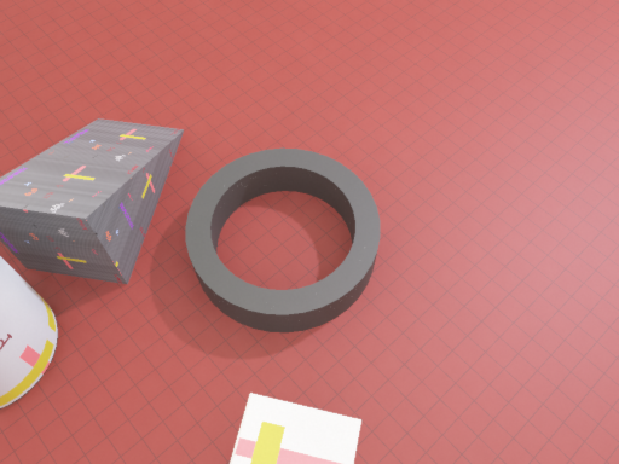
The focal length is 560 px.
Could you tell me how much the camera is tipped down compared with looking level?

59°

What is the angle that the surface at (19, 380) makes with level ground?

90°

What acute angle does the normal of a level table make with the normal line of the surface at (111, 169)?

31°

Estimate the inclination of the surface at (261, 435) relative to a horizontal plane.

0°

